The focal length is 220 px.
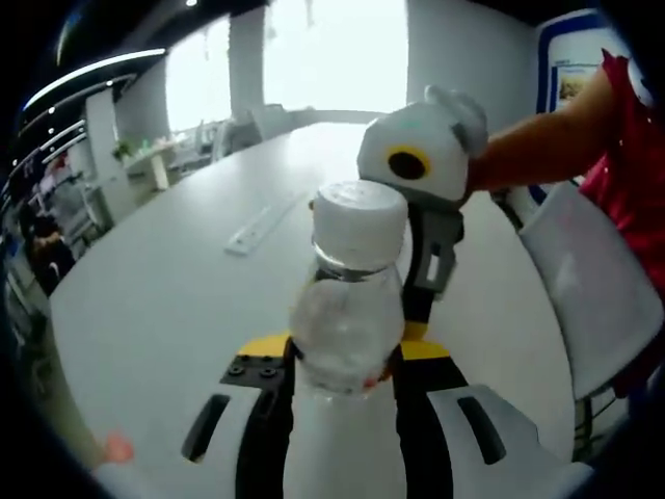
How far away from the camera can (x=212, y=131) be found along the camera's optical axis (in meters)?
1.87

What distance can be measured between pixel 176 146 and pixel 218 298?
3.14 metres

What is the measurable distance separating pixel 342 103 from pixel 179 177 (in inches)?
84.63

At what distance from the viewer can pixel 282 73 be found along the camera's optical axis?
2.06 metres

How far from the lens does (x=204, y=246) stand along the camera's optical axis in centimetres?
37.4

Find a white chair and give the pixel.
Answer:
[592,291]

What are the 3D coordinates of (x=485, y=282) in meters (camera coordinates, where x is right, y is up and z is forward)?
(0.244, -0.063, 0.310)

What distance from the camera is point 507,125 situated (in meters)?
1.58

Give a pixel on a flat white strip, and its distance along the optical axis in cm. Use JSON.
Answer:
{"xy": [260, 224], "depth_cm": 44.0}

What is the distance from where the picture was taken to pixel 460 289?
300 mm

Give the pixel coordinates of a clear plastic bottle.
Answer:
(348, 322)

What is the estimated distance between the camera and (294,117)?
93.69 inches

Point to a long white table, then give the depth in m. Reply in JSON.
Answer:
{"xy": [186, 291], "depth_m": 0.282}

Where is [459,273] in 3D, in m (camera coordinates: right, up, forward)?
(0.198, -0.049, 0.328)

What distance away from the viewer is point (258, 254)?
362 mm

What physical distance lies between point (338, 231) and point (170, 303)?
1.122ft

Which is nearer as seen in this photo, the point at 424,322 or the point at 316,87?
the point at 424,322

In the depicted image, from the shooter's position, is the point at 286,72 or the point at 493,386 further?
the point at 286,72

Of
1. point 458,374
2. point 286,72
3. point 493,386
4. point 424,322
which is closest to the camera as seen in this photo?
point 458,374

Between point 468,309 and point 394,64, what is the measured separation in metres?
2.53

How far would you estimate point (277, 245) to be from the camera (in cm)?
38.1
